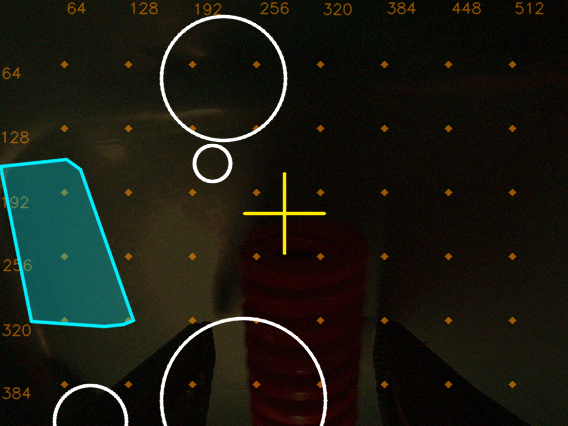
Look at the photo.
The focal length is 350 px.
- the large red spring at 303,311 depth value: 7.3 centimetres.
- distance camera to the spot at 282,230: 8.9 centimetres.
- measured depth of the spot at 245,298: 8.1 centimetres.
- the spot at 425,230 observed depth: 9.1 centimetres.
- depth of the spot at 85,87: 8.5 centimetres.
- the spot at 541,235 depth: 8.9 centimetres.
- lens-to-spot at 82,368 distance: 11.5 centimetres.
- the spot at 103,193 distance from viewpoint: 9.4 centimetres.
